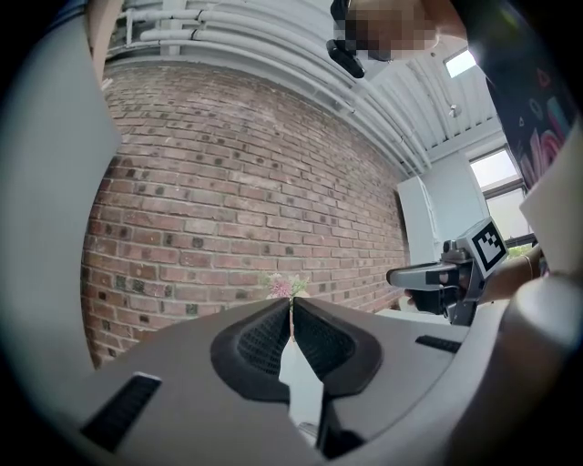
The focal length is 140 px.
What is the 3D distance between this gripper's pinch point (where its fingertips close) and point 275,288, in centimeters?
26.2

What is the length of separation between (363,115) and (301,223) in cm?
161.3

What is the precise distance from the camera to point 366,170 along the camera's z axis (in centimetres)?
120.3

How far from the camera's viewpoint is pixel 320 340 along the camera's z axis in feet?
0.22

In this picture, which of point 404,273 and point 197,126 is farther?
point 197,126

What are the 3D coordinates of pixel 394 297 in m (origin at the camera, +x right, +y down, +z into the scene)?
(0.954, 0.613, 1.026)

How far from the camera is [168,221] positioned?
0.41m

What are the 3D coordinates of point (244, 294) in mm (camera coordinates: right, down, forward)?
(-181, 246, 490)

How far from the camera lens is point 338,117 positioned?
126.4 cm

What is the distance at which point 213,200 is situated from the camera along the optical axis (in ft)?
1.66

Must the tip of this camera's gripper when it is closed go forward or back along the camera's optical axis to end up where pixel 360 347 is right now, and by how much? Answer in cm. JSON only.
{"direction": "back", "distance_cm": 6.9}

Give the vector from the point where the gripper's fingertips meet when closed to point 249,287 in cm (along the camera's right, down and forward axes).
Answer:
(-17.3, 16.7, 39.5)

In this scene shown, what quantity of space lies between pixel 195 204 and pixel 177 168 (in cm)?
18.9

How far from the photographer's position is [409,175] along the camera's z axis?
221.1 cm

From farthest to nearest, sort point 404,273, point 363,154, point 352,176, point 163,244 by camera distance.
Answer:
point 363,154, point 352,176, point 163,244, point 404,273

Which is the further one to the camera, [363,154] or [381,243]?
[363,154]

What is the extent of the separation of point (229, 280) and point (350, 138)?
162.3cm

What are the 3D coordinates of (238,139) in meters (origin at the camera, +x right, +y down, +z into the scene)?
(-0.276, -0.475, 0.614)

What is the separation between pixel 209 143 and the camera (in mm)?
536

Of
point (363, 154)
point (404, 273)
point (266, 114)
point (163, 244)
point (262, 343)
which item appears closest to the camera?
point (262, 343)

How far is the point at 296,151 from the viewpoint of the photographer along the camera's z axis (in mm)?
787

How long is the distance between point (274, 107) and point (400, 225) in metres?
1.70

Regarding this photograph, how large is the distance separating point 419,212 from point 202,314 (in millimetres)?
1895

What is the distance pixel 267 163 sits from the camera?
666mm

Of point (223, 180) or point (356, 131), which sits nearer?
point (223, 180)

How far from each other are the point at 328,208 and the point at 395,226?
1013mm

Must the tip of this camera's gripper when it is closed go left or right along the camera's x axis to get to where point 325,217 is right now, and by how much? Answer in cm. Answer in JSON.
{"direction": "right", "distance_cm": 18.8}
